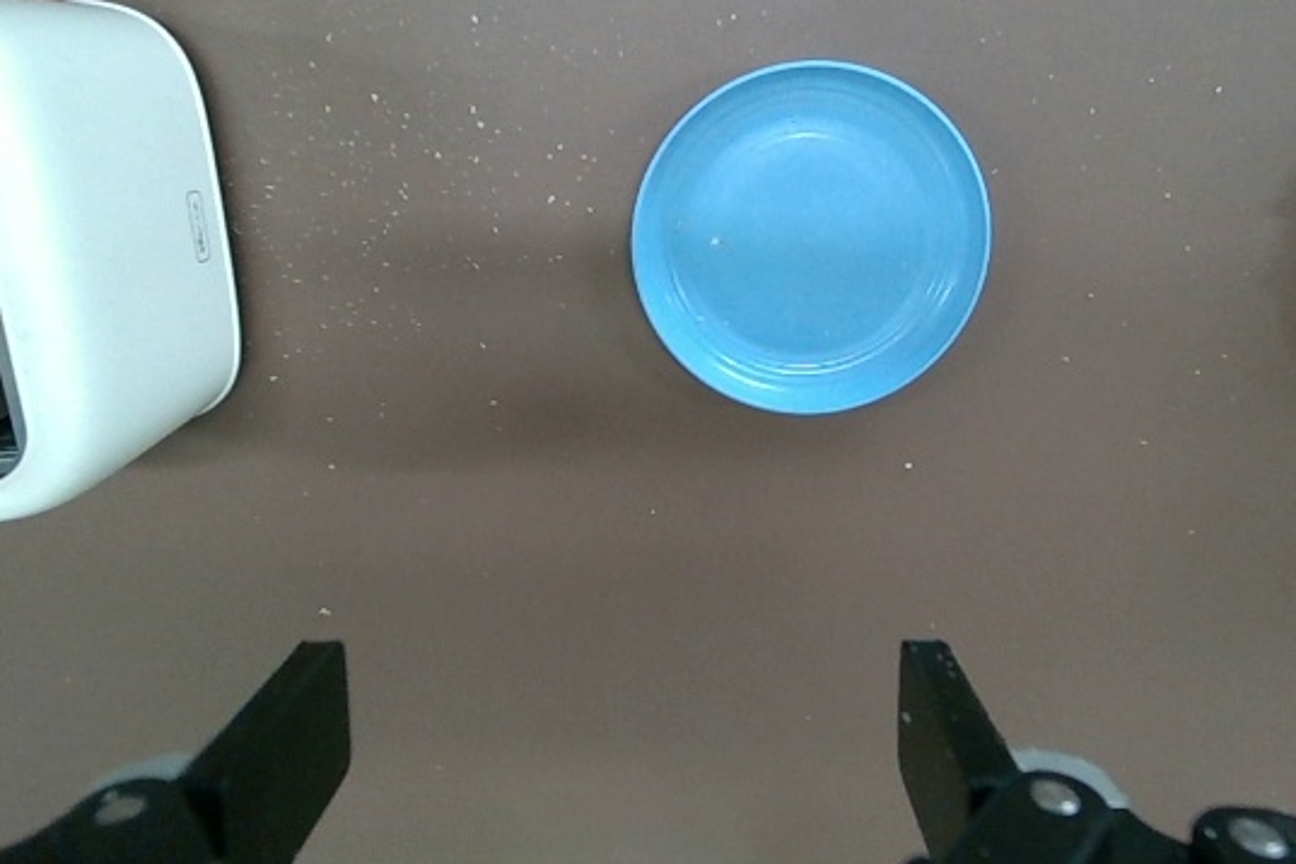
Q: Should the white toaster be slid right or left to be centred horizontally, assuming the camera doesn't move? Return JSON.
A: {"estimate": "right"}
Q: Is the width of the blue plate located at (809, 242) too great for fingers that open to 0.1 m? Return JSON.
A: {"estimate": true}
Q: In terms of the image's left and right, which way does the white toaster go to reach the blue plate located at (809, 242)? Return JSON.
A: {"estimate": "right"}
